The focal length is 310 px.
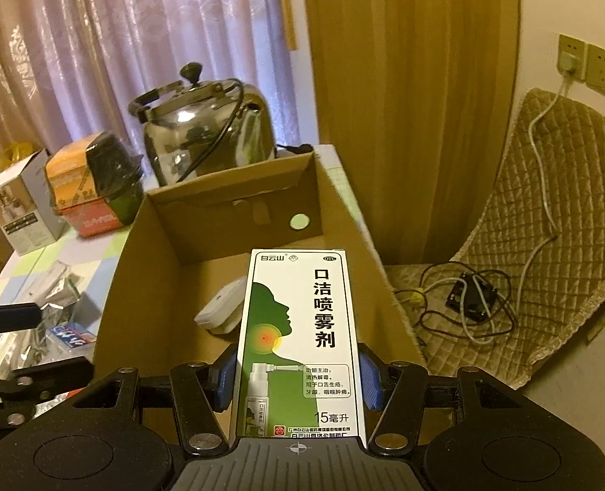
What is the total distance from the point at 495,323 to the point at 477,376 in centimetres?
68.7

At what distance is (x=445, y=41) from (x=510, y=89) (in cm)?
21.7

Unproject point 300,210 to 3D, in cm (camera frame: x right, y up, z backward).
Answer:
(-0.3, 4.5, -40.9)

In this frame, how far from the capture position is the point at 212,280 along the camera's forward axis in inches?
15.71

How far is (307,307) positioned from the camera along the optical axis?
0.450ft

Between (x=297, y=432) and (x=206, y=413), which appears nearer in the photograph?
(x=206, y=413)

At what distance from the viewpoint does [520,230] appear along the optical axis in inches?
22.83

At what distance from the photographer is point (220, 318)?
0.962 feet

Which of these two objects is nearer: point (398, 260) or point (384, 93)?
point (384, 93)

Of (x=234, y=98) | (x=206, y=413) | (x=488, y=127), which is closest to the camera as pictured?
(x=206, y=413)

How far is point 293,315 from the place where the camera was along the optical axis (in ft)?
0.44

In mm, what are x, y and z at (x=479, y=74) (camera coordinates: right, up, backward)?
(403, 402, -568)

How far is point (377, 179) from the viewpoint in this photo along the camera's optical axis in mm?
740

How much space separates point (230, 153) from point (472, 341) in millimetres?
618

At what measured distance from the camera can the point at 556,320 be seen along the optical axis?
44.7cm

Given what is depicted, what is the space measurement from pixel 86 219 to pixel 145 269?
30.0 cm

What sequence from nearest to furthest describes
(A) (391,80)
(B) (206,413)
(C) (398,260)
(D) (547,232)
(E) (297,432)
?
(B) (206,413) → (E) (297,432) → (D) (547,232) → (A) (391,80) → (C) (398,260)

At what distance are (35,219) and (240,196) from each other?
1.606 ft

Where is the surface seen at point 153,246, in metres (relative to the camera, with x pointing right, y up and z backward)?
(-0.170, 0.001, -0.338)

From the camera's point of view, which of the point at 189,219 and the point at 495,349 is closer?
the point at 189,219

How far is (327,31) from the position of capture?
1.681 feet

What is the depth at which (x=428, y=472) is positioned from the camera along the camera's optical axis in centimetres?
4.3

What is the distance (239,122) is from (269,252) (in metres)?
0.32
